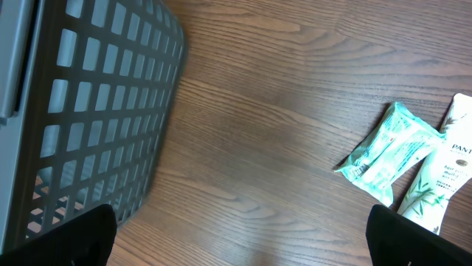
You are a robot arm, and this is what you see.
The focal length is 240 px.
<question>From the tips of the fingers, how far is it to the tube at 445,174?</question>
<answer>The tube at 445,174 is 32.2 cm away.</answer>
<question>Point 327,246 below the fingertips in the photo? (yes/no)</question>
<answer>Yes.</answer>
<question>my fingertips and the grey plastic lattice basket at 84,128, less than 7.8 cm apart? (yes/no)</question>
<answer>No</answer>
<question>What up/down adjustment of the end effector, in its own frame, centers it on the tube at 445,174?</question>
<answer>Shift 10.0 cm down.</answer>
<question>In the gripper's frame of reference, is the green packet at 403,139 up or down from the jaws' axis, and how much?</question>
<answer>You'd move 6.8 cm down.</answer>
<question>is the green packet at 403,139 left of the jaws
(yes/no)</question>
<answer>No</answer>
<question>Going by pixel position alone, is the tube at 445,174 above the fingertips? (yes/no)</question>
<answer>Yes.</answer>
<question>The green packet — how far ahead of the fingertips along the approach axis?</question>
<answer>Still 20.1 cm.</answer>
